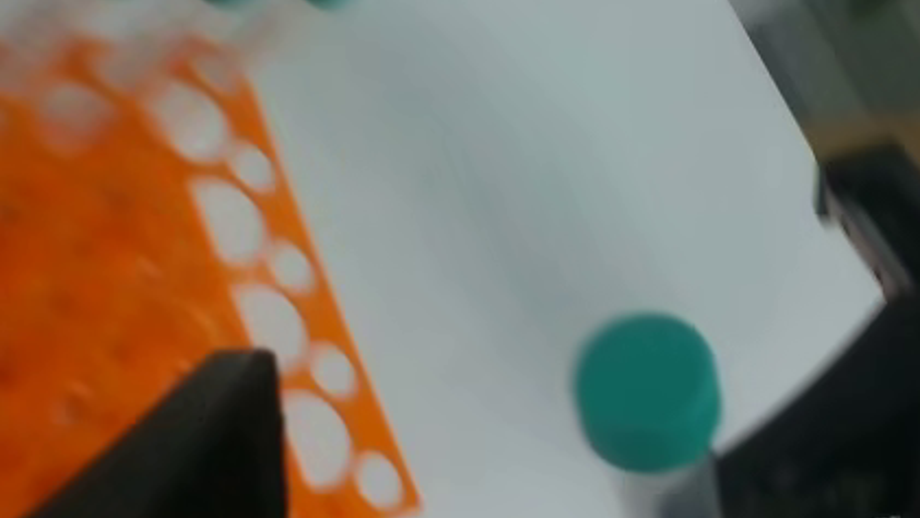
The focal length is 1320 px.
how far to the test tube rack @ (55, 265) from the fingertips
0.296m.
